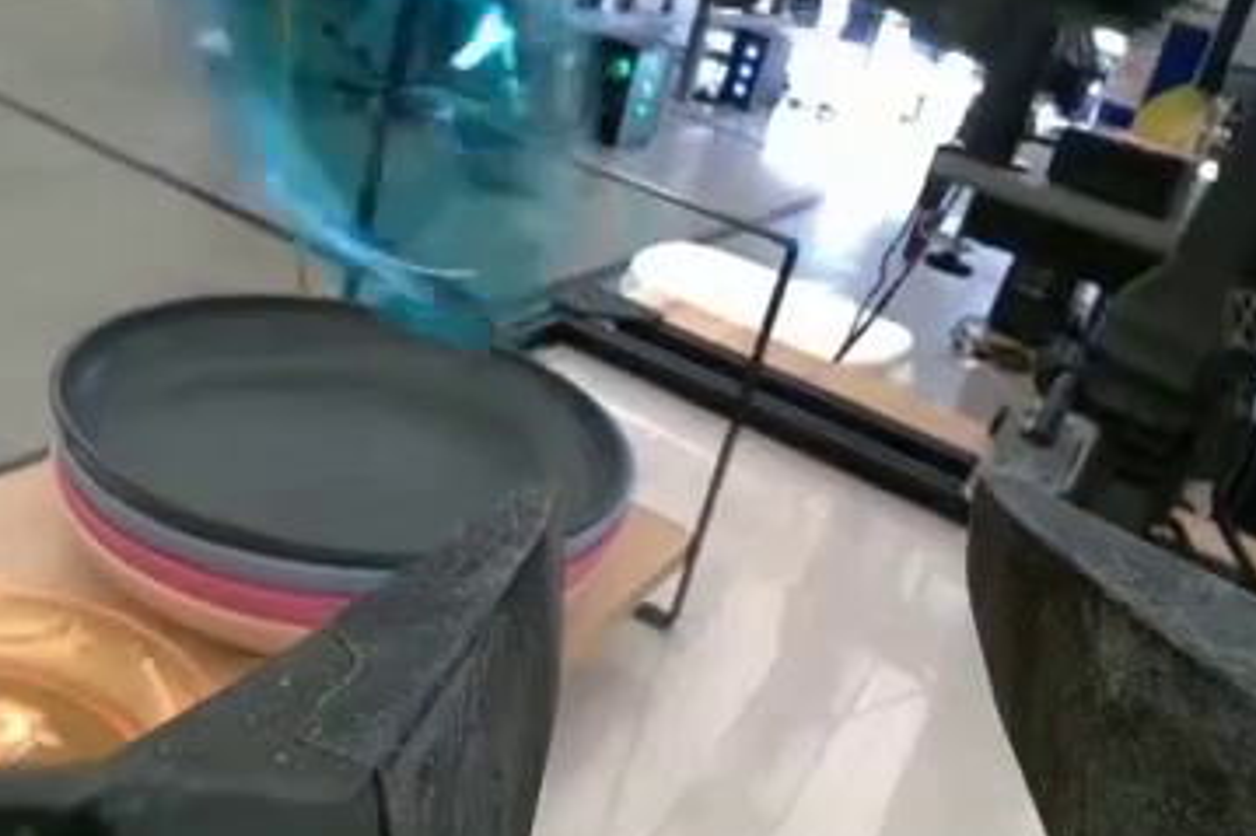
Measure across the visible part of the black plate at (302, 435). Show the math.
True span ≈ 20.5 cm
Opposite edges: (54, 400), (631, 468)
Span in pixels = sqrt((631 - 54)^2 + (468 - 400)^2) = 581 px
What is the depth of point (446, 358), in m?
0.496
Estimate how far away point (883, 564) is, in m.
0.603
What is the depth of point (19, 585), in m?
0.350
